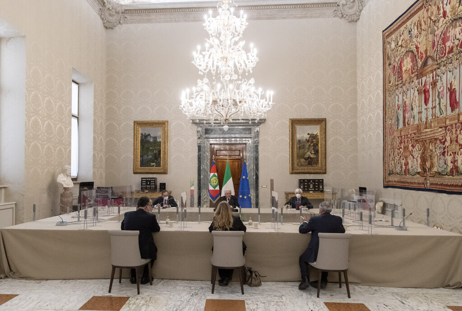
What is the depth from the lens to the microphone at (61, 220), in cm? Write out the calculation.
Edges: (60, 204), (60, 225)
Physical span parallel to the image plane: about 37.4 cm
Span in pixels = 225 - 204 = 21 px
Focal length: about 320 px
Distance from the camera = focal length * physical span / span in pixels = 320 * 37.4 / 21 = 569.9 cm
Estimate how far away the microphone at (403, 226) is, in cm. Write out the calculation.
Edges: (395, 229), (412, 212)
Physical span parallel to the image plane: about 38.7 cm
Span in pixels = sqrt((412 - 395)^2 + (229 - 212)^2) = 24 px
Distance from the camera = focal length * physical span / span in pixels = 320 * 38.7 / 24 = 516.0 cm
